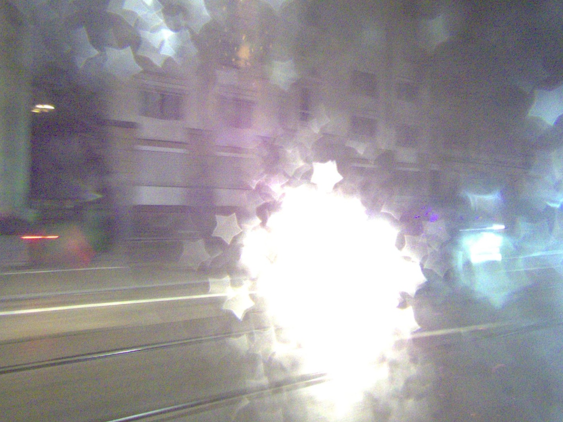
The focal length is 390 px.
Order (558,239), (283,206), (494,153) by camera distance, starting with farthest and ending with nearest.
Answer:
1. (494,153)
2. (558,239)
3. (283,206)

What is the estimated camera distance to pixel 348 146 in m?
23.9

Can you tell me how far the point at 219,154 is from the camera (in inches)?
788

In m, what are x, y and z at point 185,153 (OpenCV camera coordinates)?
(-4.66, -2.70, 19.18)

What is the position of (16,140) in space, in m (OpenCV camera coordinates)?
(-15.93, -4.07, 24.18)

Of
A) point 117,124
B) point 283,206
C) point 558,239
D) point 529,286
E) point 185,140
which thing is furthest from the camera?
point 185,140

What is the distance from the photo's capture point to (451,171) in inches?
1116

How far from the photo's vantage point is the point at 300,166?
2283cm

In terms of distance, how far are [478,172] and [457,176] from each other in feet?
8.75

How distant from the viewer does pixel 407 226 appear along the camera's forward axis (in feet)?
27.5

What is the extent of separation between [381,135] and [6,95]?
2227 cm

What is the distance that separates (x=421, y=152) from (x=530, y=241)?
12408mm

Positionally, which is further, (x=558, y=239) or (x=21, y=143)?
(x=21, y=143)

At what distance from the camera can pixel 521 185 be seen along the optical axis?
32.0m

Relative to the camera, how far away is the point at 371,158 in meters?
24.6

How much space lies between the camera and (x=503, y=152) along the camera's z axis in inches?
1208

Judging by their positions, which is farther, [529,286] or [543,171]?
[543,171]

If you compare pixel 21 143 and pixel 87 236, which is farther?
pixel 21 143

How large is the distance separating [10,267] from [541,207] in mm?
17990

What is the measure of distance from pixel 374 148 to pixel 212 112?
10.6 metres

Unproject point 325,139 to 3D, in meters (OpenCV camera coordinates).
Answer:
(2.64, -4.09, 23.31)

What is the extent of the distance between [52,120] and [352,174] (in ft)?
80.5

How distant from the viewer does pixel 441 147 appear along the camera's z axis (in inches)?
1080
